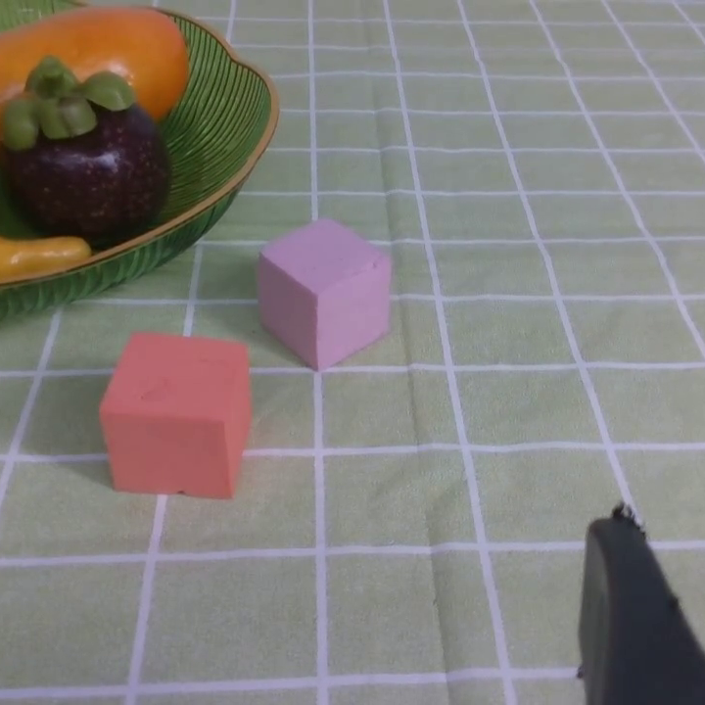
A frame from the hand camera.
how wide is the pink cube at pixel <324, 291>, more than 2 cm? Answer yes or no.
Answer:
Yes.
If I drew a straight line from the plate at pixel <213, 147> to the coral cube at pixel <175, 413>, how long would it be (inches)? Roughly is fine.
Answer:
Close to 8 in.
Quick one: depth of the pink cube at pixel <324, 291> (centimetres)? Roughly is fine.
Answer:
The pink cube at pixel <324, 291> sits about 30 cm away.
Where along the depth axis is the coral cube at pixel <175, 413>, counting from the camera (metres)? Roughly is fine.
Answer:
It's roughly 0.25 m from the lens.
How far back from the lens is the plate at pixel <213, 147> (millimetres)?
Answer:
The depth is 422 mm.
